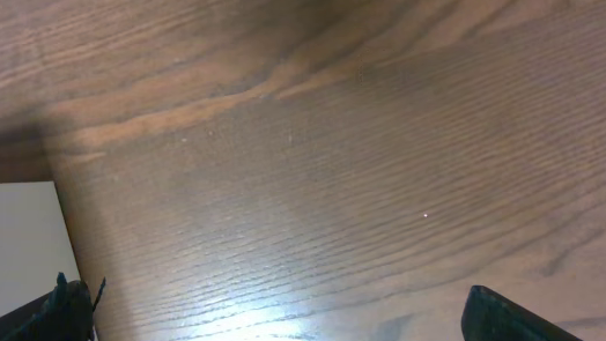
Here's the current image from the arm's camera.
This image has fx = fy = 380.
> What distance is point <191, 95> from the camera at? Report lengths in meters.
0.286
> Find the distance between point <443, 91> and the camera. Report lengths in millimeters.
284
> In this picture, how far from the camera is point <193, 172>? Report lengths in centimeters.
28.5
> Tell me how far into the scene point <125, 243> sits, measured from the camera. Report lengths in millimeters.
284
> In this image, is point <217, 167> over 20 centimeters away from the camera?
yes
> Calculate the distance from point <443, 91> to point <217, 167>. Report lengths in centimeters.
17.7
